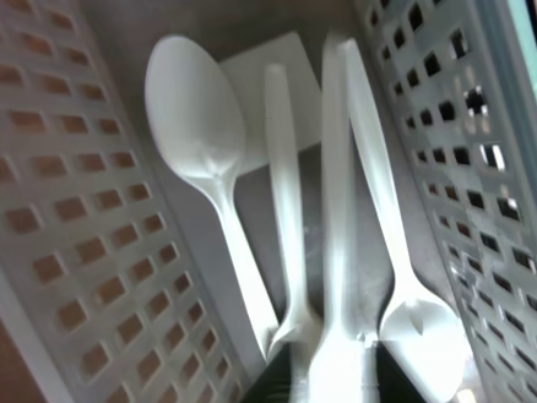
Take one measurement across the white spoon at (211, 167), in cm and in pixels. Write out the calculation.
Physical size ≈ 13.4 cm
Edges: (168, 37), (269, 341)
Size in pixels = √((269 - 168)² + (341 - 37)²) = 320 px
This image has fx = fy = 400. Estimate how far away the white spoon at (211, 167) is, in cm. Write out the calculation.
Distance = focal length · physical size / size in pixels = 400 · 13.4 / 320 = 16.8 cm
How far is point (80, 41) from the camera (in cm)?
14.9
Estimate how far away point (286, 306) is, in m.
0.178
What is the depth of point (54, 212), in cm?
10.9
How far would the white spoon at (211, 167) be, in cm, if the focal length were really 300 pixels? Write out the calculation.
Distance = focal length · physical size / size in pixels = 300 · 13.4 / 320 = 12.6 cm
